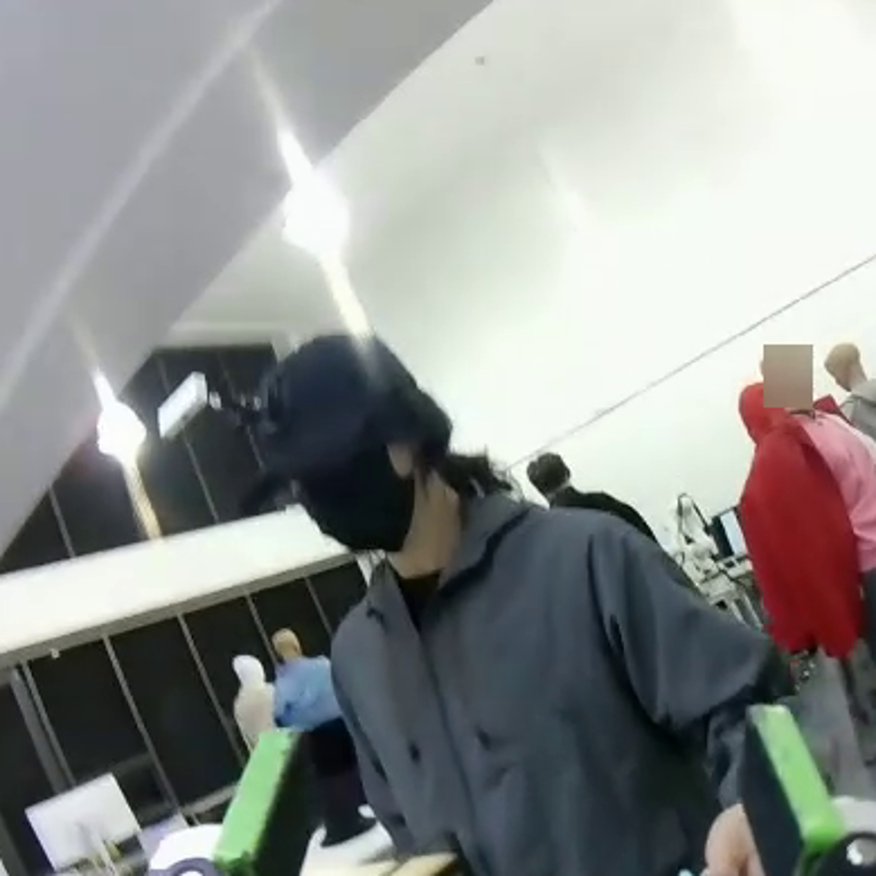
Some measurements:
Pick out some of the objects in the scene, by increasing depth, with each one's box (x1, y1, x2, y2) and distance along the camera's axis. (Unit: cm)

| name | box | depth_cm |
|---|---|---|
| black cap | [254, 333, 450, 480] | 85.6 |
| black face mask | [297, 446, 414, 552] | 86.6 |
| white monitor | [25, 775, 140, 869] | 447.1 |

